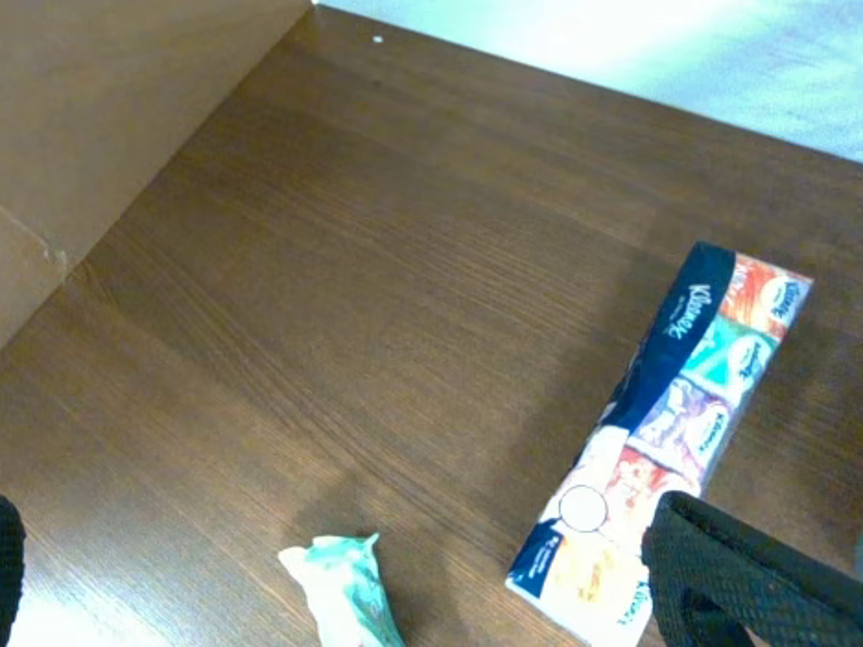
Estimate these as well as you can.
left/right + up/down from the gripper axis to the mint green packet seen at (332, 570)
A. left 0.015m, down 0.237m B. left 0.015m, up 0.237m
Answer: A
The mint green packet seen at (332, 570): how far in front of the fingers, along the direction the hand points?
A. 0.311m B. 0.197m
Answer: B
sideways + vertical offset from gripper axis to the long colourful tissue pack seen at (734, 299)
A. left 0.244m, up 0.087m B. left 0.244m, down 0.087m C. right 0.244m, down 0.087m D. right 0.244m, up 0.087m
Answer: C
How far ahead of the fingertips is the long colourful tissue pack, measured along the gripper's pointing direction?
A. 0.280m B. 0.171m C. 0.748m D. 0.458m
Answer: A
